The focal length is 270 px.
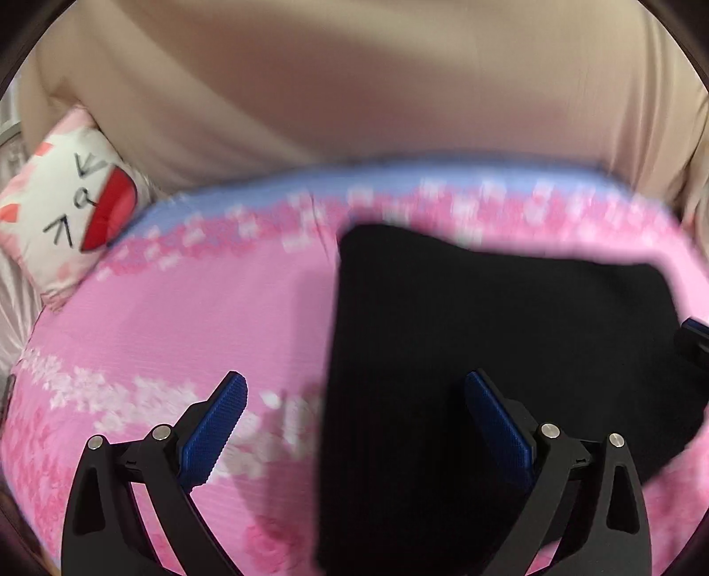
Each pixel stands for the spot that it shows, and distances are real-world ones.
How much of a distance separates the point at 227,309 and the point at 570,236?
40.0 centimetres

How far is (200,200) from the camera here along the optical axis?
0.438m

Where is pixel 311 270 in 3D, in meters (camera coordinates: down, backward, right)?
(-0.027, -0.260, -0.042)

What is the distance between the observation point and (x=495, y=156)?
35.4 centimetres

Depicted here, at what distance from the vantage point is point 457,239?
0.898ft

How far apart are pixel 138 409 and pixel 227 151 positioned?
15.40 inches

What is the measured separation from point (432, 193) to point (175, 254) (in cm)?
37.0

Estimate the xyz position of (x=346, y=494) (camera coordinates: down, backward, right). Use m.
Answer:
(0.088, -0.100, -0.004)

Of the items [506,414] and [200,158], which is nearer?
[506,414]

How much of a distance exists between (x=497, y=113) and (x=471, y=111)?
38 mm

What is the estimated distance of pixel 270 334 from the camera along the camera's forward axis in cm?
21.0

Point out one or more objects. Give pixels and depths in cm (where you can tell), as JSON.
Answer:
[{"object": "black pants", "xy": [465, 346]}, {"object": "beige padded headboard", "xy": [355, 89], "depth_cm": 26.4}, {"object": "pink floral bed cover", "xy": [200, 319], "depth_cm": 23.0}]

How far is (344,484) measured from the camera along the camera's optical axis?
10.4 cm

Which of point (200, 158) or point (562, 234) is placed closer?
point (562, 234)

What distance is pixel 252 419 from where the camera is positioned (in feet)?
0.526

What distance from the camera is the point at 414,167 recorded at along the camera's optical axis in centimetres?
39.5

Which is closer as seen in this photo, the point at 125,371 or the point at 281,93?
the point at 125,371

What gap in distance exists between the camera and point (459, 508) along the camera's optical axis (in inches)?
3.47
